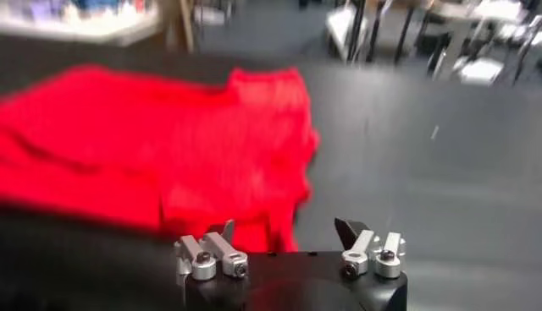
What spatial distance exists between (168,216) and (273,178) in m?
0.123

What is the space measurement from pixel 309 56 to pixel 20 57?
2903 mm

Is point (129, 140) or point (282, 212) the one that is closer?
point (282, 212)

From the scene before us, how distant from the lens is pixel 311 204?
0.323m

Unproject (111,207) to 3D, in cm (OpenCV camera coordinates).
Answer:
(-17.2, 5.0, 29.5)

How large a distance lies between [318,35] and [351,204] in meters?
4.074

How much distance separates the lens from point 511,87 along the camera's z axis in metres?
0.591

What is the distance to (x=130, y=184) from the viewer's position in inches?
12.55

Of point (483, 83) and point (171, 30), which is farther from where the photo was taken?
point (171, 30)

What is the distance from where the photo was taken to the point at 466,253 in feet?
0.911

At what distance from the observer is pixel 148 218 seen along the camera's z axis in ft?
0.933

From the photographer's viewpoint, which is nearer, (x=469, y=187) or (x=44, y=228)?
(x=44, y=228)

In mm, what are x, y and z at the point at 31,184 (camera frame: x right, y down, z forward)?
(-278, 28, 318)

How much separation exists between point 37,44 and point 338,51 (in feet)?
10.227

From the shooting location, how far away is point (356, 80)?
597mm

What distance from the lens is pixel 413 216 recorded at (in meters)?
0.313

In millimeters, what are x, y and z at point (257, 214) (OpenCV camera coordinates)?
(-16, 55, 287)

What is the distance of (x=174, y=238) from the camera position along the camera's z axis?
28.5 cm

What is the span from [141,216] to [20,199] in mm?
145

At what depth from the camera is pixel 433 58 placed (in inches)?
83.46

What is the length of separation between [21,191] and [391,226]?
0.413 m

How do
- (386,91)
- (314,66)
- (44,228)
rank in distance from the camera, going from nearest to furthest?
1. (44,228)
2. (386,91)
3. (314,66)

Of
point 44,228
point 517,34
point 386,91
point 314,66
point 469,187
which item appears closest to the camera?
point 44,228
